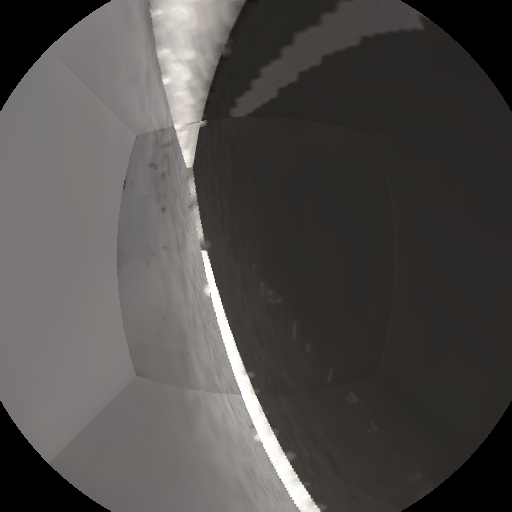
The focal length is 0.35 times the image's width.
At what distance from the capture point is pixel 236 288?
1.460 ft

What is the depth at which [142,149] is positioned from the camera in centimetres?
11.3

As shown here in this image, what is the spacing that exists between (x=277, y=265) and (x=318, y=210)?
78 millimetres

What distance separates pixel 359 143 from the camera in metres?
0.049

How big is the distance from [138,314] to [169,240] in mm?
153

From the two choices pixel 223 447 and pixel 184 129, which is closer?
pixel 223 447

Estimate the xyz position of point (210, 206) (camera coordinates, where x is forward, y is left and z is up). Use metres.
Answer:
(0.648, 0.175, 0.190)

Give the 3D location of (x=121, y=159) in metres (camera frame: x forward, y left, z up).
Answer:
(0.071, 0.078, 0.056)

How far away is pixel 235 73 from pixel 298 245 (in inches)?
8.25

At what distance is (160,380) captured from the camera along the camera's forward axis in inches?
2.54

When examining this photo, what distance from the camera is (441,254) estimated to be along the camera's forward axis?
0.031 meters

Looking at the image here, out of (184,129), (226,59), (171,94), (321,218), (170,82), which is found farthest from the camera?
(184,129)

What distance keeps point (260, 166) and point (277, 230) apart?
0.190 ft

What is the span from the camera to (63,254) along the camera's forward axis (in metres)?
0.027

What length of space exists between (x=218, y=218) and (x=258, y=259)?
31.5 centimetres

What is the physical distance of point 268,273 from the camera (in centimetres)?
18.3

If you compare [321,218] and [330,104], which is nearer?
[330,104]

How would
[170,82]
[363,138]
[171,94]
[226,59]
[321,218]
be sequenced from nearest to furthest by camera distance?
[363,138]
[321,218]
[226,59]
[170,82]
[171,94]

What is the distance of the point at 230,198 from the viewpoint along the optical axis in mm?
277

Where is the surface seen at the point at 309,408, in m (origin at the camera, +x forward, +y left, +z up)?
(0.145, -0.062, -0.177)

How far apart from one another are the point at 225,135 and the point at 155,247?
20.0cm

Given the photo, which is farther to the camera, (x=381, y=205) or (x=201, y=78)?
(x=201, y=78)

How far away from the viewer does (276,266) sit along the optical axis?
0.518ft
